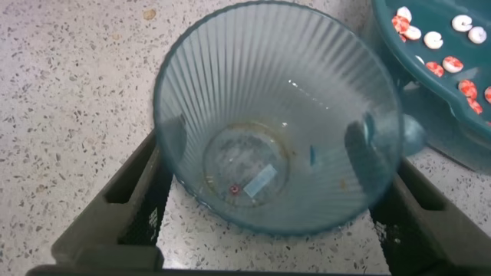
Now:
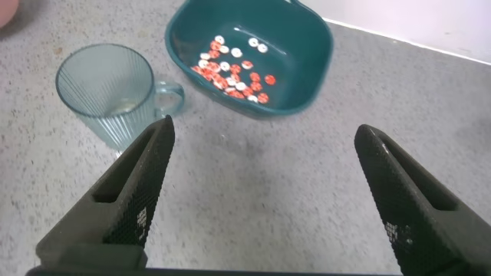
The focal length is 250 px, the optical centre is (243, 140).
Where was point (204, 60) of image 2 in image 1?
hidden
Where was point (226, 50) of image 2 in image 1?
[416, 34]
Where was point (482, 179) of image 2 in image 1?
out of view
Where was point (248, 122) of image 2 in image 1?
[456, 174]
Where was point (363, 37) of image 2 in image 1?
out of view
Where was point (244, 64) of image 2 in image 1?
[447, 61]
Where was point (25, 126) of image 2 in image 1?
[92, 141]
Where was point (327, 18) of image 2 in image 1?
out of view
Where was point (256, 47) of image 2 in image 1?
[465, 33]
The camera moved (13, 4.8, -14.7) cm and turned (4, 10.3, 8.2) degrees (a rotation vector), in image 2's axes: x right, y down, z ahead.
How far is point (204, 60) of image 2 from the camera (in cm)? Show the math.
Same point in image 1: hidden, so can't triangulate
Depth by eye ≈ 38.7 cm
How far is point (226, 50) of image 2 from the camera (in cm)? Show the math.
Same point in image 1: (416, 34)
Lens distortion: small
Corrected for the turn = (416, 34) rotated by (-4, -10.3, -8.2) degrees = (340, 45)
Disparity in x = 340 - 226 = 114 px
Pixels from centre = 340 - 243 = 97 px
Depth = (focal length · move right - pixels from centre · move ahead) / disparity = (250 · 13 - 97 · (-14.7)) / 114 = (3250 - (-1425.9)) / 114 = 4675.9 / 114 = 41.0 cm
